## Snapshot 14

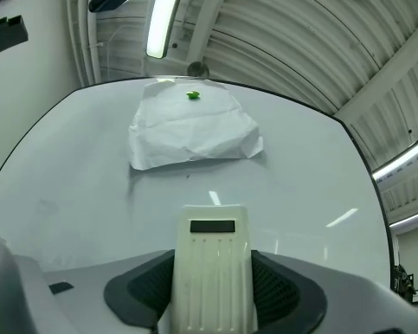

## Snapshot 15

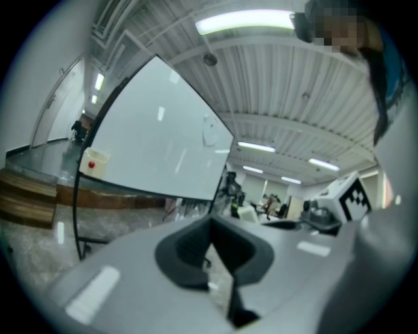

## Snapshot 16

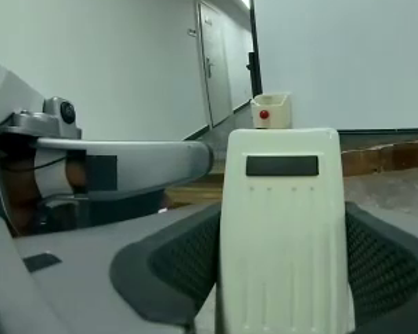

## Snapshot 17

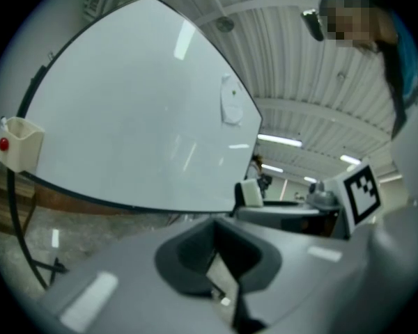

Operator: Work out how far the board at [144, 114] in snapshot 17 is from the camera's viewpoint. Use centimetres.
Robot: 33.2 cm
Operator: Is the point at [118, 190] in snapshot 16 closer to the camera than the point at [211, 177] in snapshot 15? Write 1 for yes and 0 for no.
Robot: 1
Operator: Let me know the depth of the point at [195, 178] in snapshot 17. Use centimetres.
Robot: 55.7 cm
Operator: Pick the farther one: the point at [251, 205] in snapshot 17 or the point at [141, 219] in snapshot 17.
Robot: The point at [141, 219] in snapshot 17
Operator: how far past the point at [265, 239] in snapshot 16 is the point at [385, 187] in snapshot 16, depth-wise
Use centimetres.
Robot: 141.8 cm
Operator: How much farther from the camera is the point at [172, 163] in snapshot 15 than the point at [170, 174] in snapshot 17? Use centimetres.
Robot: 31.3 cm
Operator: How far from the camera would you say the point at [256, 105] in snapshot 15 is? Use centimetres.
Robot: 211.8 cm
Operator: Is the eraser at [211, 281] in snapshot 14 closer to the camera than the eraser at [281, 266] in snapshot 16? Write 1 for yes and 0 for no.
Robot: 1
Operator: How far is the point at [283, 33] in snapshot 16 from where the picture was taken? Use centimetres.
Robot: 63.2 cm
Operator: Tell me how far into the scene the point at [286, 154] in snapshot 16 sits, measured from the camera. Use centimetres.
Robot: 9.0 cm
